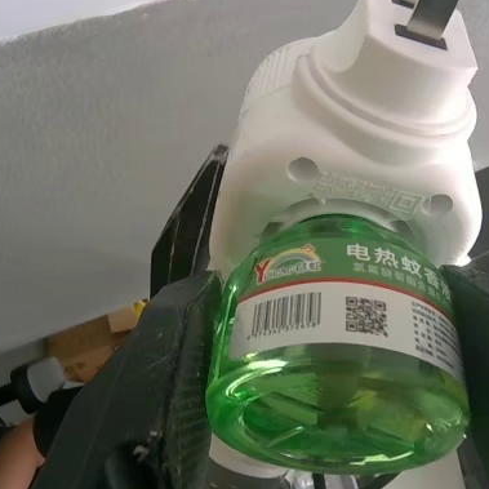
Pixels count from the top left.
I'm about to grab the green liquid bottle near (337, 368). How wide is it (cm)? 3.8 cm
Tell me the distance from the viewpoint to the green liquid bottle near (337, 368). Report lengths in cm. 6.9 cm
